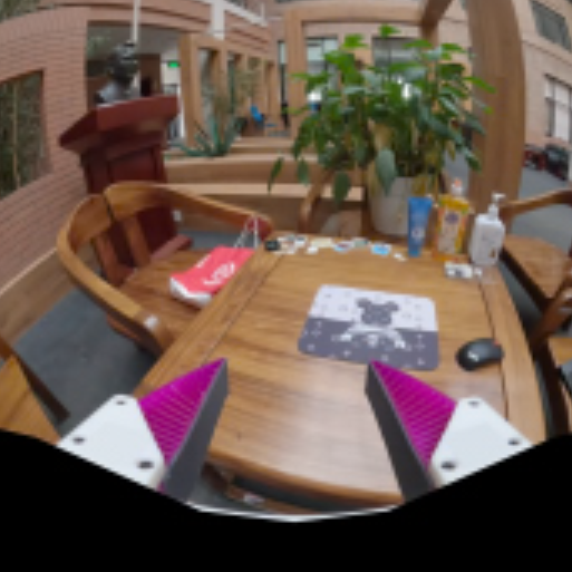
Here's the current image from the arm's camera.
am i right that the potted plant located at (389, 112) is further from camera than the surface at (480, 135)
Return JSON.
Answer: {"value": false}
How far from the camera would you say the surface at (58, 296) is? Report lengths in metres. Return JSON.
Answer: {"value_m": 1.575}
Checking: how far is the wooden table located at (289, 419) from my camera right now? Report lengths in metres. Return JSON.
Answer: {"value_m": 0.396}
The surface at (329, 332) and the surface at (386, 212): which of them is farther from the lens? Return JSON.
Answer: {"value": "surface at (386, 212)"}
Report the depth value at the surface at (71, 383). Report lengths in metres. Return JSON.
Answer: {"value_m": 1.070}
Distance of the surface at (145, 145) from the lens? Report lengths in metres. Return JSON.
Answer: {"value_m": 1.465}
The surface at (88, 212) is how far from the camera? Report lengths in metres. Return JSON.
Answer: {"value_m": 0.861}
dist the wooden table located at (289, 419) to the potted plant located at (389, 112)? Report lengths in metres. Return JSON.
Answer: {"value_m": 1.053}
